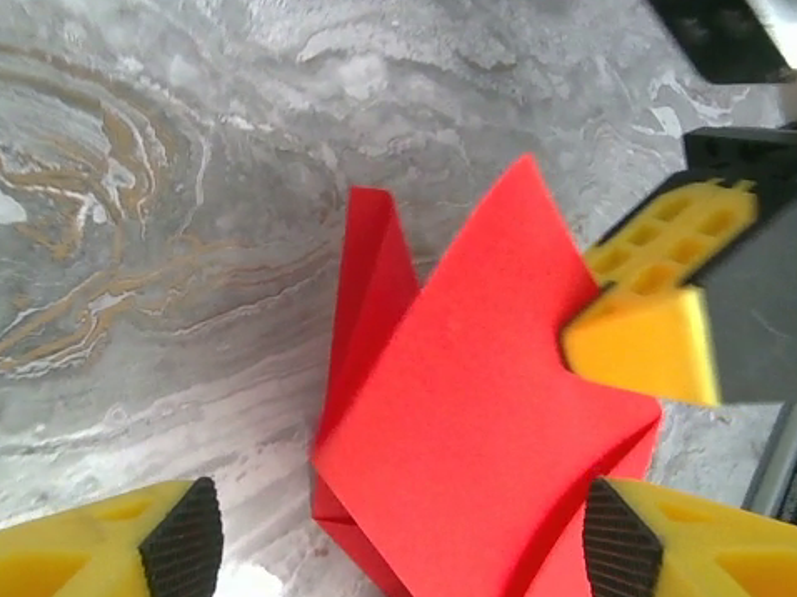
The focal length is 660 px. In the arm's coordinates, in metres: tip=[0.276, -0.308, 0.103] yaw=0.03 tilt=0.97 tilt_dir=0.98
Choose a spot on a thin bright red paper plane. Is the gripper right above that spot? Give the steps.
Thin bright red paper plane: pixel (461, 447)
Going straight down, the gripper lands at: (162, 493)
Error right in the picture: about 0.056 m
Error up in the picture: about 0.010 m
Picture right, in the arm's axes = (cos(yaw), sin(yaw)) = (cos(0.03), sin(0.03)) = (1.000, 0.030)
Picture up, in the arm's axes = (-sin(yaw), cos(yaw)) = (-0.030, 1.000)
Move = error right * picture right + error up * picture up = 0.056 * (1.000, 0.030) + 0.010 * (-0.030, 1.000) = (0.056, 0.012) m
New position = tip + move = (0.276, -0.308) + (0.056, 0.012) = (0.332, -0.296) m
Distance to move = sqrt(0.056^2 + 0.012^2) = 0.057 m
Lined up (within 0.02 m)? 0.057 >= 0.02, so no
